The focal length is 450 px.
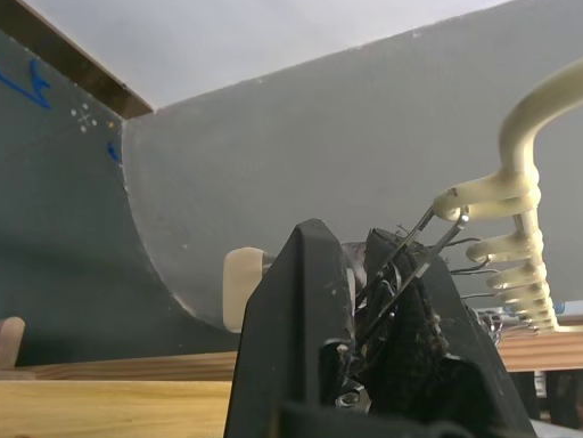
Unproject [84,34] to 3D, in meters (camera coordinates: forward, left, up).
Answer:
(0.852, 0.390, 0.347)

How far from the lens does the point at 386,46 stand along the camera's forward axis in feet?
2.607

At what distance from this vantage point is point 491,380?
59 mm

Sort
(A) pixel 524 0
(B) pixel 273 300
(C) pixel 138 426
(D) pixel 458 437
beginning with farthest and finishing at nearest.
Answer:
1. (A) pixel 524 0
2. (C) pixel 138 426
3. (B) pixel 273 300
4. (D) pixel 458 437

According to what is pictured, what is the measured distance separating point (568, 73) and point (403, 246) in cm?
4.4

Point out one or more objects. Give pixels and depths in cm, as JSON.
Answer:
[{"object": "small metal clip", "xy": [420, 272], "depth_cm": 7.3}]

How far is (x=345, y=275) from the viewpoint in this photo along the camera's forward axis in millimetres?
72

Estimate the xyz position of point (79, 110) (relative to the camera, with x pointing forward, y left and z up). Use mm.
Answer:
(1028, 481, 247)

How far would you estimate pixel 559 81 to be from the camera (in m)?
0.077

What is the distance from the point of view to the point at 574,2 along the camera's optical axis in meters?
0.658

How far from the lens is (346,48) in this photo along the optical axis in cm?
84.6

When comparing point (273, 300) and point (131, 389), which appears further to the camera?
point (131, 389)

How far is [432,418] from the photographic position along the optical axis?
6.3cm

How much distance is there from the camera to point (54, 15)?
80.8cm

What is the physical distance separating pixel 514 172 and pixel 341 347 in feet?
0.171

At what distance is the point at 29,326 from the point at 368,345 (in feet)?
2.903

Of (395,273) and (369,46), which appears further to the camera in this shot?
(369,46)
